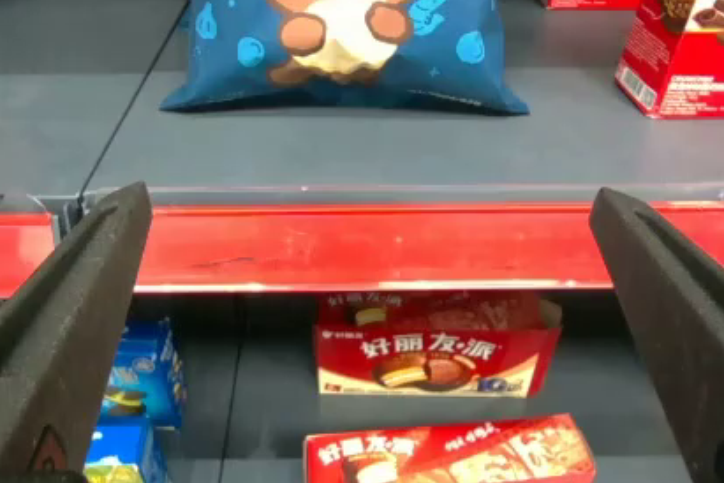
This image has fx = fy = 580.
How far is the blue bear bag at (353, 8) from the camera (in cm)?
31.3
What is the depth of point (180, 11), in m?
0.464
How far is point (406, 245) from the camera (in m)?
0.277
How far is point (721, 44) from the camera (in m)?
0.299
